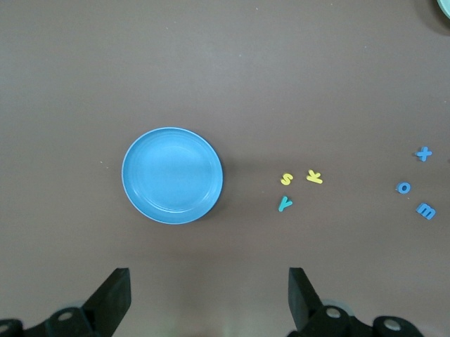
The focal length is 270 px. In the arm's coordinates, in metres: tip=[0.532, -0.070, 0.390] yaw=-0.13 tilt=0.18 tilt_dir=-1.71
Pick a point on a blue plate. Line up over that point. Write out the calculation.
Blue plate: at (172, 175)
Where the gripper would land: (221, 150)
Gap right in the picture: about -0.101 m
Gap up in the picture: about -0.047 m
Picture right, in the arm's axes = (cos(yaw), sin(yaw)) = (cos(-0.13), sin(-0.13)) = (0.992, -0.130)
Picture up, in the arm's axes = (-sin(yaw), cos(yaw)) = (0.130, 0.992)
Move = gap right * picture right + gap up * picture up = -0.101 * (0.992, -0.130) + (-0.047) * (0.130, 0.992) = (-0.106, -0.033) m
New position = tip + move = (0.532, -0.070) + (-0.106, -0.033) = (0.426, -0.103) m
Distance to move = sqrt((-0.106)^2 + (-0.033)^2) = 0.111 m
Already lined up (within 0.02 m)? 0.111 >= 0.02, so no
